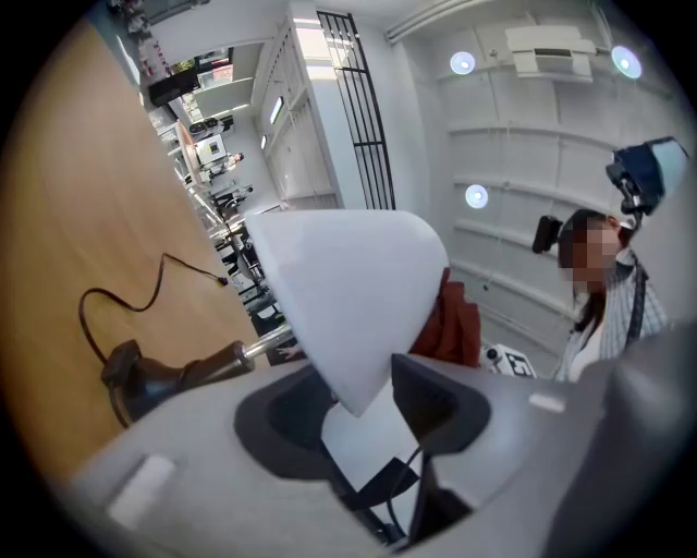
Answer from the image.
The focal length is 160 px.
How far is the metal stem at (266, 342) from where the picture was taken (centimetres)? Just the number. 13.8
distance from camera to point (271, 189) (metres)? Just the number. 5.179
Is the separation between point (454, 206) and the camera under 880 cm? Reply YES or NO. YES
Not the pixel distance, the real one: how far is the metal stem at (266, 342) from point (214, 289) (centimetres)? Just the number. 44.6
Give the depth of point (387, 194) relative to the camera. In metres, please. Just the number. 3.090
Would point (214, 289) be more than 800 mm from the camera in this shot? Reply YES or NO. NO
